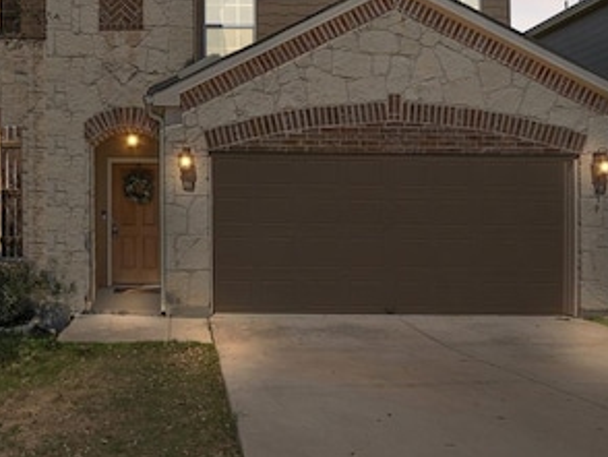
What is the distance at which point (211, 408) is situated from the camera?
575 centimetres

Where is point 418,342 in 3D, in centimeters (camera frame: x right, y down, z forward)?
(139, 145, 894)

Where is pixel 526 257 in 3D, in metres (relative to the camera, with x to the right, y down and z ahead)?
(3.36, 0.47, 11.35)

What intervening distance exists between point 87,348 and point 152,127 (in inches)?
170

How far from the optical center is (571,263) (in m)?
11.4

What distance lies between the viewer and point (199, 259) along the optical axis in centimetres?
1025

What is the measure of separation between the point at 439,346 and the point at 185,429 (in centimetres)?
436

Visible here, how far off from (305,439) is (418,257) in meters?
6.33

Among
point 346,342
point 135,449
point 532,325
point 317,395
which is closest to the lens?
point 135,449

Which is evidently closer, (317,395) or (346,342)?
(317,395)

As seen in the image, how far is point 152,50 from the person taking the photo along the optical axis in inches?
435

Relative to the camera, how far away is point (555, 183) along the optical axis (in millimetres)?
11471

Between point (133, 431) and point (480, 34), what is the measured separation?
843 cm

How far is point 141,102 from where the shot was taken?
11002 millimetres

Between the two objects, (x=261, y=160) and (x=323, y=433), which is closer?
(x=323, y=433)

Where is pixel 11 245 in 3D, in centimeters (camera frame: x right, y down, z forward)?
(-484, 27, 1058)

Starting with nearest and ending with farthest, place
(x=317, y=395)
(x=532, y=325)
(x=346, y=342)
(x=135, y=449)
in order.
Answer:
(x=135, y=449), (x=317, y=395), (x=346, y=342), (x=532, y=325)

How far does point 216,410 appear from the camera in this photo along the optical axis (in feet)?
18.7

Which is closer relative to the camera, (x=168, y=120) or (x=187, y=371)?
(x=187, y=371)

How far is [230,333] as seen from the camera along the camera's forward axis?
9078 mm

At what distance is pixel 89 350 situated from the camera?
7.87 m

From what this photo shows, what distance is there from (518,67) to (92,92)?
671cm

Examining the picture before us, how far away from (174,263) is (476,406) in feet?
17.6
